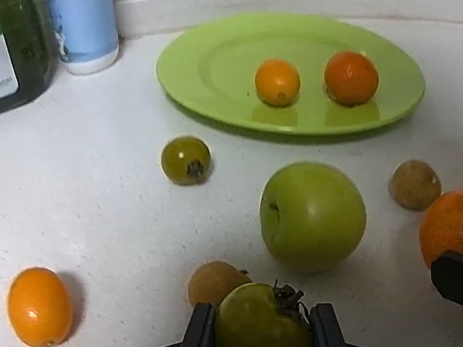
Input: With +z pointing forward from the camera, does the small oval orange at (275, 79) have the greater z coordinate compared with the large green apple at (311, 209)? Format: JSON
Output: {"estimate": "yes"}
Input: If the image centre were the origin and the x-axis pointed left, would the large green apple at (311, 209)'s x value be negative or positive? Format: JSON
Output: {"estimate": "negative"}
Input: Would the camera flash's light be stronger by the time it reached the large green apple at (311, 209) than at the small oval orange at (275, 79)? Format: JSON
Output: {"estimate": "yes"}
